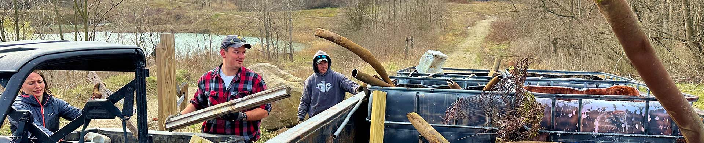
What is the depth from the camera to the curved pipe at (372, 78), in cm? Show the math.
Edges: (353, 69), (394, 86)
True size across the line of sight ≈ 37.3 cm
Apparent size = √((394 − 353)² + (86 − 69)²) = 44 px
Focal length ≈ 540 px
Distance = focal length × true size ÷ apparent size = 540 × 37.3 ÷ 44 = 457.8 cm
